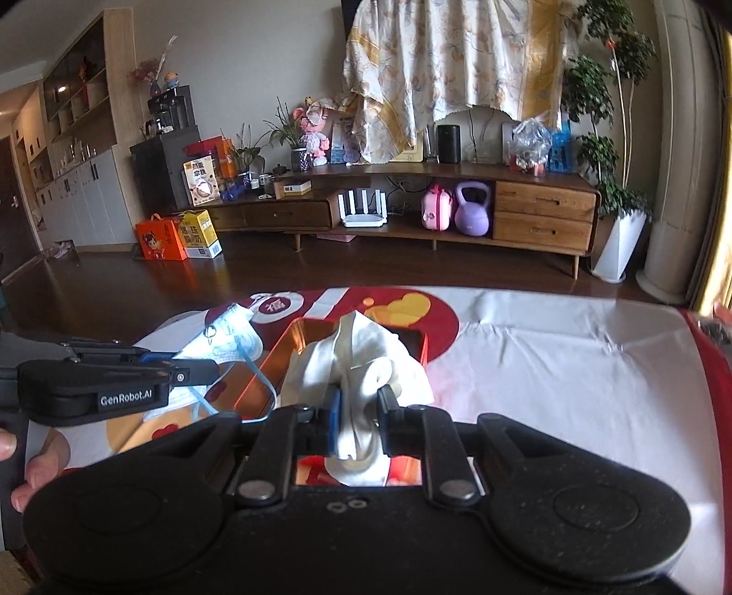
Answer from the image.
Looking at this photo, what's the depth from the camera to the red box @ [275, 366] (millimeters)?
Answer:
410 millimeters
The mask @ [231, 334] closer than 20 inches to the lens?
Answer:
Yep
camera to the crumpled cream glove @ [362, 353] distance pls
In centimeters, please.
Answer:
14.1 centimeters
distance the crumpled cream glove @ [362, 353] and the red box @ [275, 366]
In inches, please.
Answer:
11.6 inches
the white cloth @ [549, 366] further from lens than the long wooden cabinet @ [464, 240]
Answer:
Nope
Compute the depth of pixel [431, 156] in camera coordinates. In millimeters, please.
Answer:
1680 millimeters
